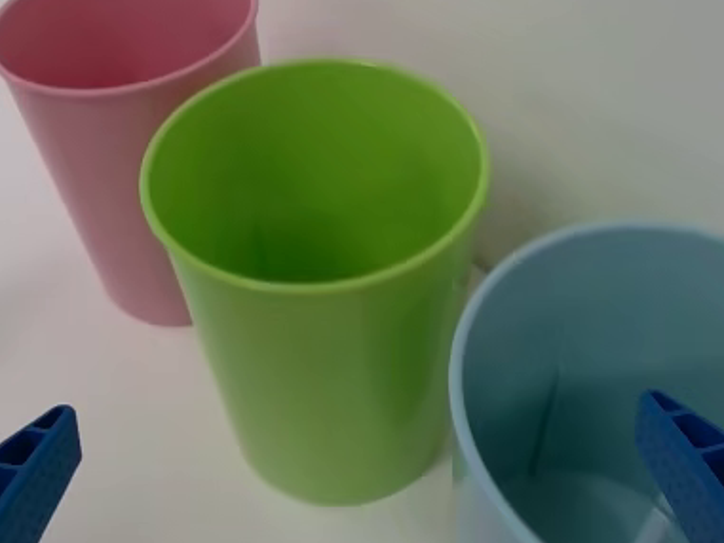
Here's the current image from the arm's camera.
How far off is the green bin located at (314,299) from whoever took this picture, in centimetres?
30.4 centimetres.
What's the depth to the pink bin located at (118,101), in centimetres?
40.0 centimetres.
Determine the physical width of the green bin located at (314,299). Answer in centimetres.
14.8 centimetres.
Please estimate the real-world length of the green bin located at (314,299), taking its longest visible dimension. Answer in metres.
0.265 metres.
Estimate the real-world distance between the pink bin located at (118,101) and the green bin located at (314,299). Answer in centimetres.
17.4 centimetres.
